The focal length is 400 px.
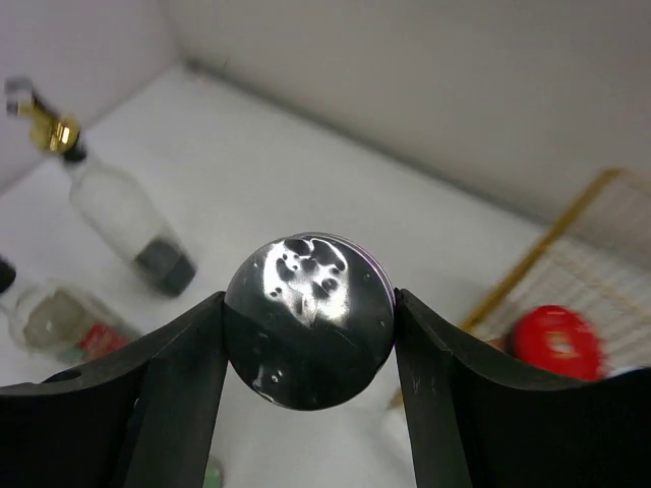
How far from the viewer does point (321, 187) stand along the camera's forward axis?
60.1 centimetres

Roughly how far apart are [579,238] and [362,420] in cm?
38.5

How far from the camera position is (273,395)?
0.128 meters

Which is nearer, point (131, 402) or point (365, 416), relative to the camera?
point (131, 402)

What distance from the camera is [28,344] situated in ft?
1.047

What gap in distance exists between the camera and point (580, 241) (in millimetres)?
546

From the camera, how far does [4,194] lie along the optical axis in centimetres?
61.0

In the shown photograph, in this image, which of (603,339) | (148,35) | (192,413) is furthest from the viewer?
(148,35)

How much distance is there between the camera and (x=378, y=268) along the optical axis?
135mm

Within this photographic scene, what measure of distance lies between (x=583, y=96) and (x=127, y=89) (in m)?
0.719

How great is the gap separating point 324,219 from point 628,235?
403 millimetres

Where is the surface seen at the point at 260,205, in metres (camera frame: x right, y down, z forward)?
(-0.097, -0.060, 0.586)

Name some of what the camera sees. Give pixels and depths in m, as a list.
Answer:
- silver-lidded can (308, 305): 0.125 m
- red-capped dark bottle (554, 341): 0.300 m

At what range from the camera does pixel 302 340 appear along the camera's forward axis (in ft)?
0.408

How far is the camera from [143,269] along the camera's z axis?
45.6 centimetres

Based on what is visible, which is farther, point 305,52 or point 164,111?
point 164,111

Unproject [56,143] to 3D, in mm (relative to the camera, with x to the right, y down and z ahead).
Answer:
(-207, -79, 304)

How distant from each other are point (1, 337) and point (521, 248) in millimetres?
677
